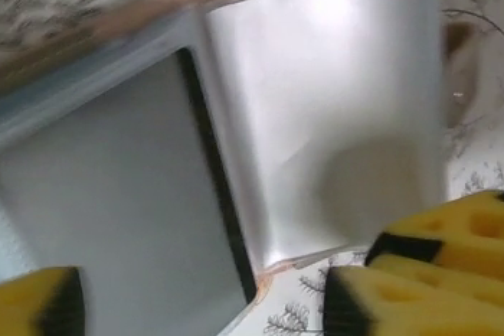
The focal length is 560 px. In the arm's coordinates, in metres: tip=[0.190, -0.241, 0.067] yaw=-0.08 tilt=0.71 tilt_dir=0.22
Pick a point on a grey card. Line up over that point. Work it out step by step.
Grey card: pixel (117, 201)
Going straight down, the gripper lands at: (80, 202)
Gap right in the picture: about 0.010 m
Gap up in the picture: about -0.002 m
Picture right, in the arm's axes = (cos(yaw), sin(yaw)) = (cos(-0.08), sin(-0.08)) = (0.997, -0.080)
Picture up, in the arm's axes = (-sin(yaw), cos(yaw)) = (0.080, 0.997)
Move = gap right * picture right + gap up * picture up = 0.010 * (0.997, -0.080) + (-0.002) * (0.080, 0.997) = (0.010, -0.003) m
Target = tip + move = (0.190, -0.241) + (0.010, -0.003) = (0.200, -0.244) m
Length of the move = sqrt(0.010^2 + (-0.003)^2) = 0.010 m
Lined up to begin with (within 0.02 m)? 0.010 < 0.02, so yes
